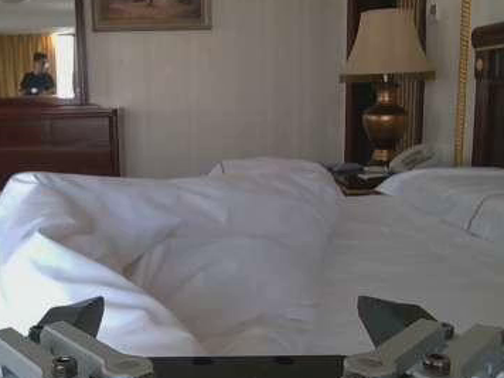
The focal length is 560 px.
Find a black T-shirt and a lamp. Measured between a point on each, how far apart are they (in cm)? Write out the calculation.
Black T-shirt: at (34, 84), depth ~ 373.0 cm
Lamp: at (387, 51), depth ~ 248.8 cm
Offset in the image plane ~ 194.9 cm
Depth offset = 373.0 - 248.8 = 124.2 cm
Straight-line distance = sqrt(offset in the image plane**2 + depth offset**2) = sqrt(194.9**2 + 124.2**2) = 231.1 cm
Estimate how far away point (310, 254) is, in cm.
90.3
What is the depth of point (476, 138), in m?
2.151
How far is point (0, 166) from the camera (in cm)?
334.8
